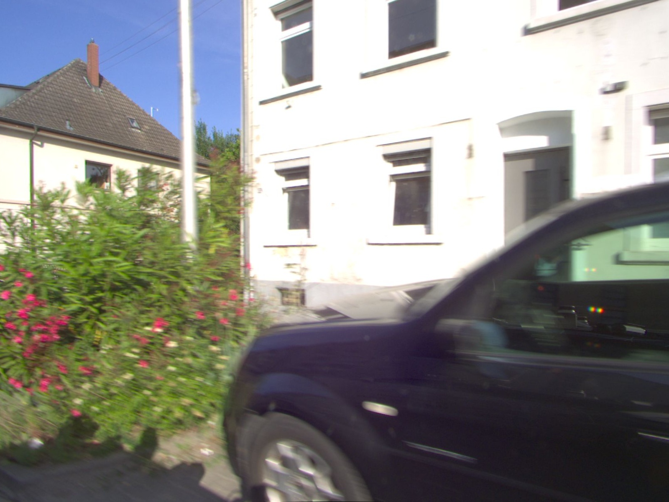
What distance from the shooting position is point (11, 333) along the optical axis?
136 inches

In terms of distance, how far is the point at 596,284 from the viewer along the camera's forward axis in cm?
134

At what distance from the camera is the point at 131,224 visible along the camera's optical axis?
13.8ft

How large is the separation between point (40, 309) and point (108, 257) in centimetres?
62

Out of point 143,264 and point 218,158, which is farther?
point 218,158

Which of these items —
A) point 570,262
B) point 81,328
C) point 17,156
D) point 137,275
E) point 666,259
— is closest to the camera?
point 666,259

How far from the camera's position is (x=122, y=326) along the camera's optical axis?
3.67 metres

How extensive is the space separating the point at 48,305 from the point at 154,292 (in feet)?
2.85

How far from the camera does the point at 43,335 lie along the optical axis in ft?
11.4

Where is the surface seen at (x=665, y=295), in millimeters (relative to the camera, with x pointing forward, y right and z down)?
(1245, 1002, 128)

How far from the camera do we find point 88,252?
3.40m

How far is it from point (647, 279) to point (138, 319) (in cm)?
367

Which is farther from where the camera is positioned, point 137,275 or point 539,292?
point 137,275

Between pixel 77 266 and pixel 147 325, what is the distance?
770 mm

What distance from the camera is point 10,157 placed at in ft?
56.9

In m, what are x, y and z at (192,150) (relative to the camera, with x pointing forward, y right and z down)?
(4.11, -1.42, -0.96)

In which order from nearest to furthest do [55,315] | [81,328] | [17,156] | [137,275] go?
[55,315] → [137,275] → [81,328] → [17,156]

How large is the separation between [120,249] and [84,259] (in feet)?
1.72

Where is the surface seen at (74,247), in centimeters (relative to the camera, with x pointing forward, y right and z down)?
(341, -217, -3)

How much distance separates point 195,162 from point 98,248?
1273 mm

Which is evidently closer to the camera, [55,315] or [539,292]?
[539,292]

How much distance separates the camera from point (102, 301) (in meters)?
4.27

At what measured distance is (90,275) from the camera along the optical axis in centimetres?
339
